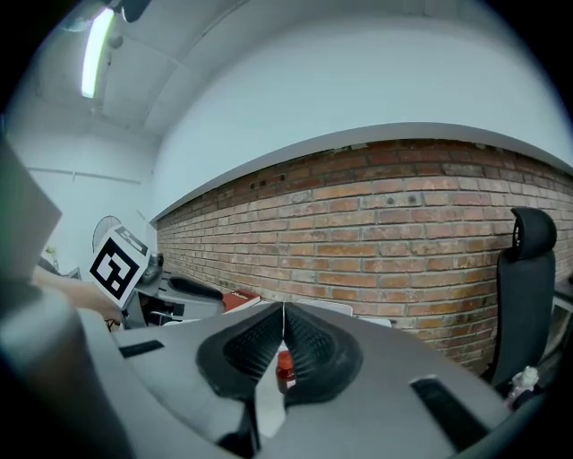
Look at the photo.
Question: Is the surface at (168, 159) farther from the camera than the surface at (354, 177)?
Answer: yes

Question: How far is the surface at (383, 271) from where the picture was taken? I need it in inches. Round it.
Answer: 16 inches.

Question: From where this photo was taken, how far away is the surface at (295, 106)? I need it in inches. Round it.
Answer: Looks like 16 inches.

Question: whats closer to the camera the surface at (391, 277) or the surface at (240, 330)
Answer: The surface at (240, 330).

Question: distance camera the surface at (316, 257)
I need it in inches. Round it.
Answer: The camera is 21 inches from the surface at (316, 257).

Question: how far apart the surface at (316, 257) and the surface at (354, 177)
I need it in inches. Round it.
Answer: My estimate is 14 inches.

